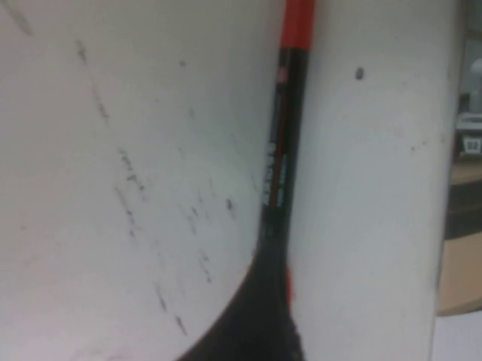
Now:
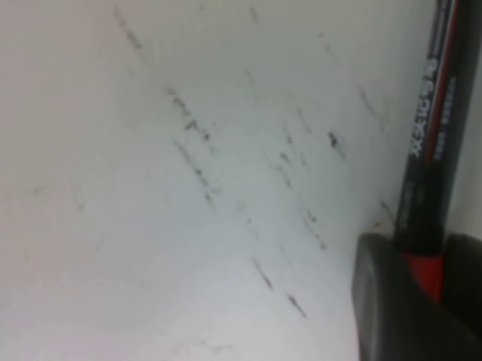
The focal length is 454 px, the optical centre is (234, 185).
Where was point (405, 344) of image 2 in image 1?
on the gripper
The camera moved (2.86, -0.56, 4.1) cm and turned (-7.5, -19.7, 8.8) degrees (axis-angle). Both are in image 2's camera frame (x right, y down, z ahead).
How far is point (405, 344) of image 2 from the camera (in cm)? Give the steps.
Match in image 1: it moves with the camera, so can't triangulate
Depth ≈ 6.6 cm
